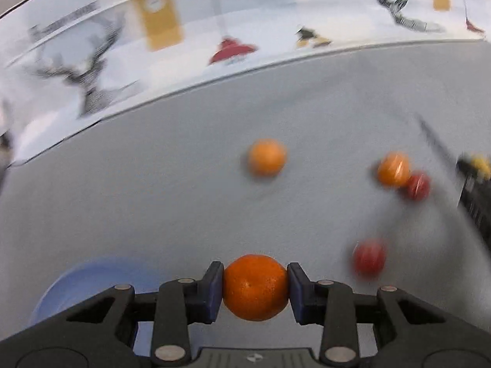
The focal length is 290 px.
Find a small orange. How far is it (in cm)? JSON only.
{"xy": [255, 280], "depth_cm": 12.5}
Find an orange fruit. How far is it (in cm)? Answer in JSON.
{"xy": [268, 154], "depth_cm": 29.2}
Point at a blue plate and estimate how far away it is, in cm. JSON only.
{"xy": [97, 275], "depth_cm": 24.4}
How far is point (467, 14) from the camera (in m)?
0.476
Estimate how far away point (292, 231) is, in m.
0.276
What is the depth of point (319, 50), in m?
0.416
